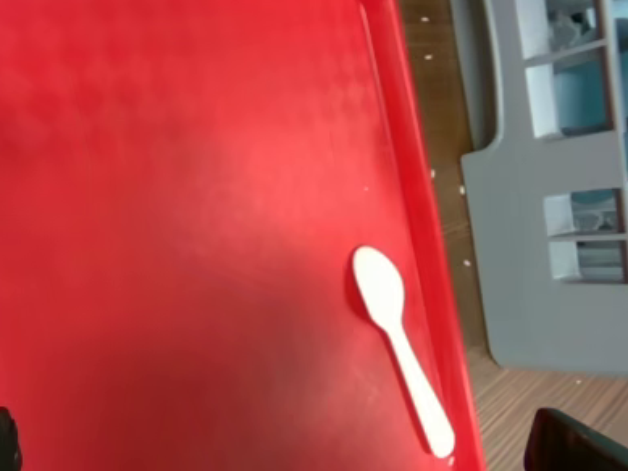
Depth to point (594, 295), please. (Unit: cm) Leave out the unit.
34.3
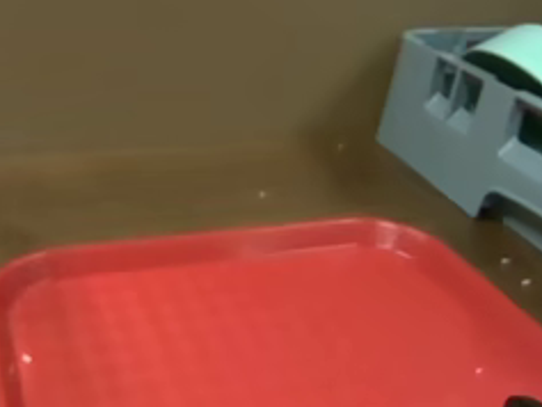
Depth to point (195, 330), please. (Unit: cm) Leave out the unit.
42.6
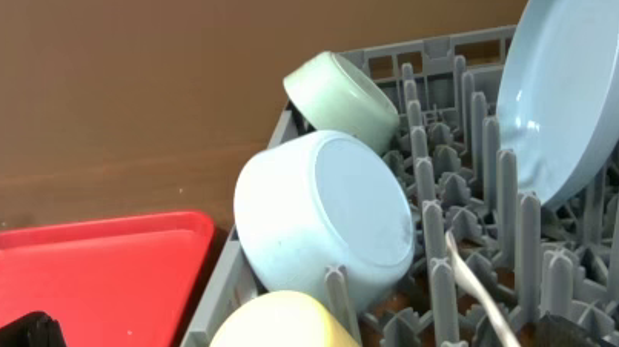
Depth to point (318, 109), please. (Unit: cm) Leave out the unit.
42.5
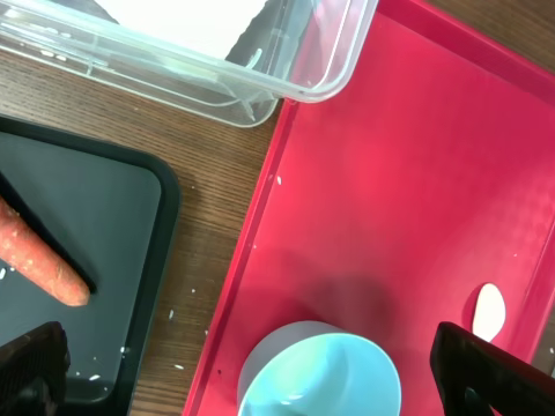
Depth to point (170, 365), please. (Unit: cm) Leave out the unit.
26.6
